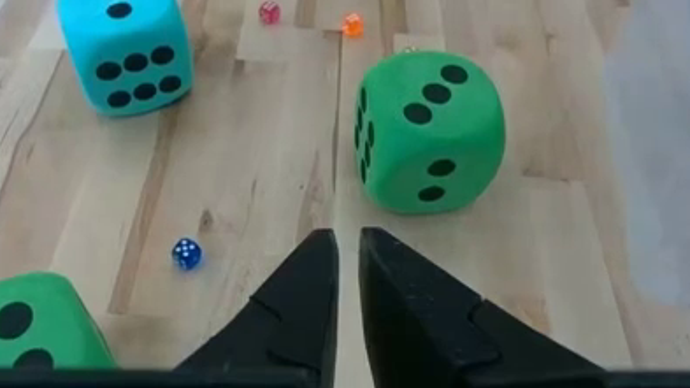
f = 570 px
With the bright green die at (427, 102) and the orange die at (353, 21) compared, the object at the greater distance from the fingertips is the orange die.
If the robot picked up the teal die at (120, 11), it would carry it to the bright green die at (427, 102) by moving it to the right in the frame.
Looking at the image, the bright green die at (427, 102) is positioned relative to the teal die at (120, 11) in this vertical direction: down.
